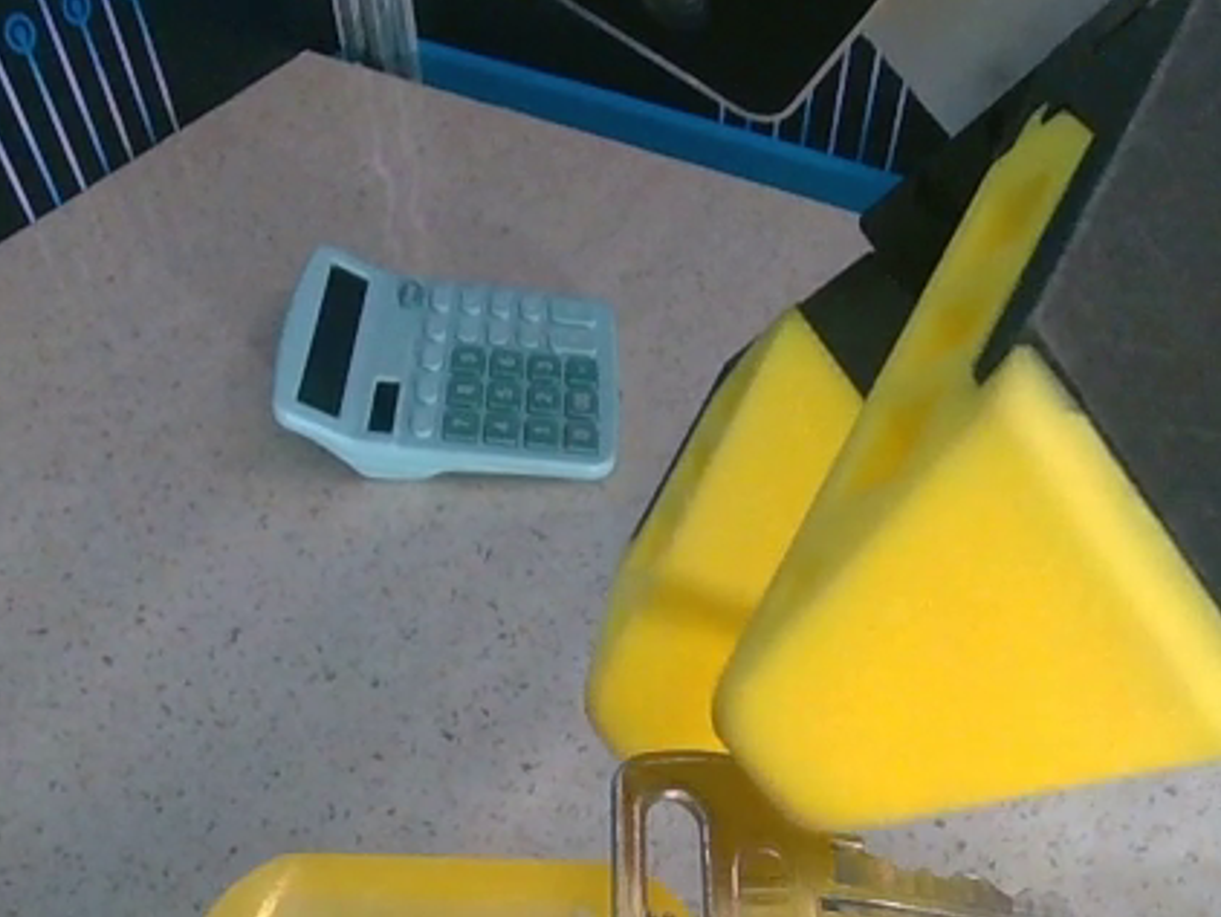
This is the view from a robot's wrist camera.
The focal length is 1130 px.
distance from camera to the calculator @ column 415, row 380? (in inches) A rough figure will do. around 19 in
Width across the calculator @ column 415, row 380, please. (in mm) around 145 mm
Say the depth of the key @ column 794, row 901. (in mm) around 105 mm
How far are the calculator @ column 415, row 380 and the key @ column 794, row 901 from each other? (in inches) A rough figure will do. around 16 in
